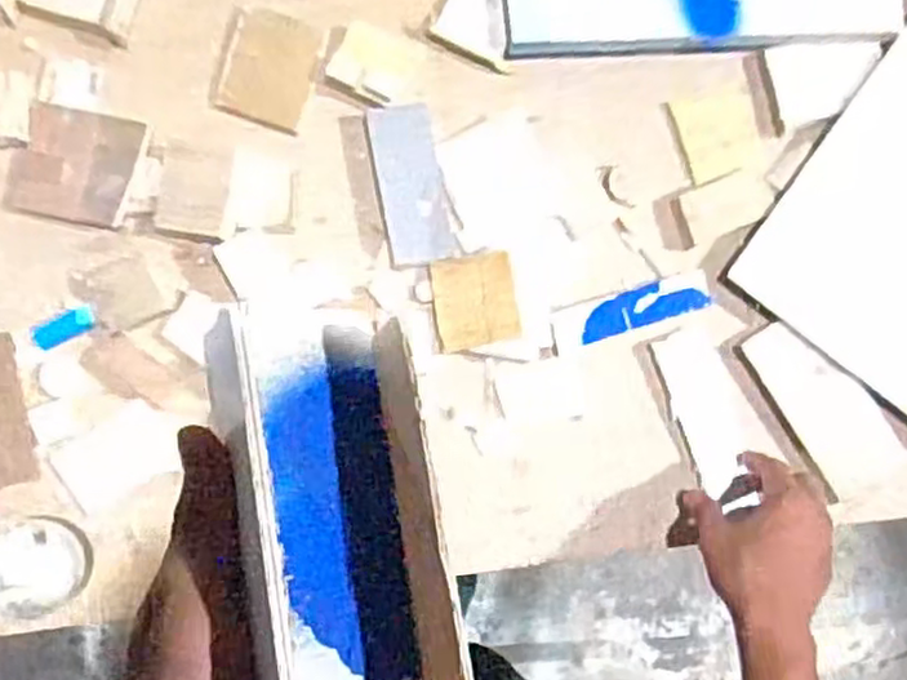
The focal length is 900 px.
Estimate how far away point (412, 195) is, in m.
0.676
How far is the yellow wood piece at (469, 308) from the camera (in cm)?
68.4
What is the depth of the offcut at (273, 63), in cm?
68.4
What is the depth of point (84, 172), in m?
0.658
